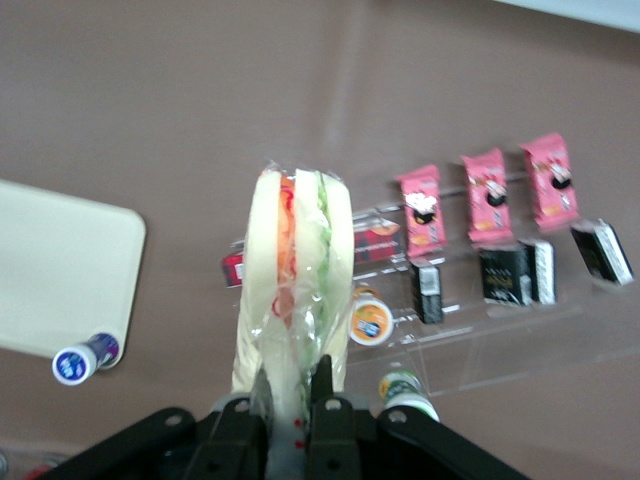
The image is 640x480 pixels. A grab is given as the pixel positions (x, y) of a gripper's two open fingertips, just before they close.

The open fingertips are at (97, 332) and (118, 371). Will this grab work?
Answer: No

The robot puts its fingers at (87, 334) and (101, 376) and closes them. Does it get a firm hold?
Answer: Yes

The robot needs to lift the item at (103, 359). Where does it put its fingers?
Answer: [[72, 337], [98, 379]]

